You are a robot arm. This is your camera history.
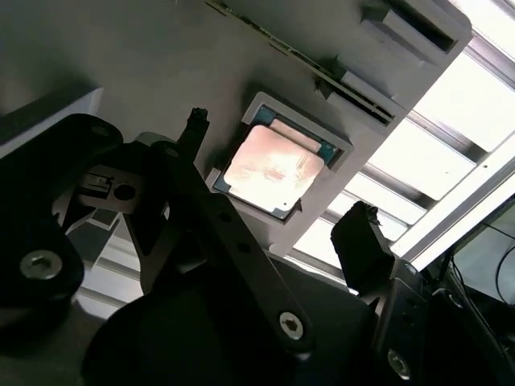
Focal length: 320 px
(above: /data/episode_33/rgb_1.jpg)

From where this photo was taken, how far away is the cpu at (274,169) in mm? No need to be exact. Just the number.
168
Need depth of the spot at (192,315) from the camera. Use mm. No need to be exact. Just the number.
64
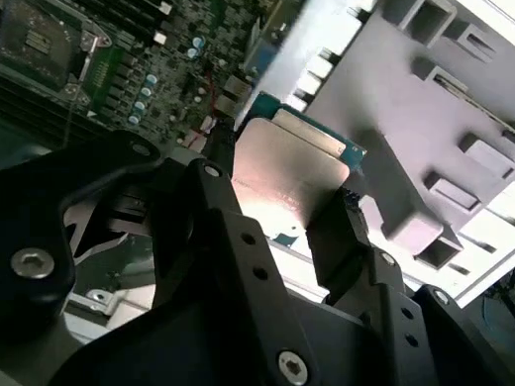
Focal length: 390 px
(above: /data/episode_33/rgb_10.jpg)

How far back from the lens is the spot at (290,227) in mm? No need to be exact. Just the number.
155
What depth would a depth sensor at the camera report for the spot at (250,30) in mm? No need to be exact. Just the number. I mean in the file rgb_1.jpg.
145
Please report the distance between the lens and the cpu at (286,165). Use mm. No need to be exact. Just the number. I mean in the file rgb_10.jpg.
144
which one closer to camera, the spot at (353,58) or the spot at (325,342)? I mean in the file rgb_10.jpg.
spot at (325,342)
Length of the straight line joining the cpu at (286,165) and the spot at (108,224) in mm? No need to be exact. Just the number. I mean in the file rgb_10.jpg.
67
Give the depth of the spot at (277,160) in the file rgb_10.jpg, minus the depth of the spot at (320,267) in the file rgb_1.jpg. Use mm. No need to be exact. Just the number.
-95
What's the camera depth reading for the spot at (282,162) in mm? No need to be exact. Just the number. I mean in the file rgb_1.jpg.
166
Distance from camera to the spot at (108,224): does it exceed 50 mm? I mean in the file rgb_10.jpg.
Yep
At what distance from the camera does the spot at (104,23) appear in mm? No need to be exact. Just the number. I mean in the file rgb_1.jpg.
145
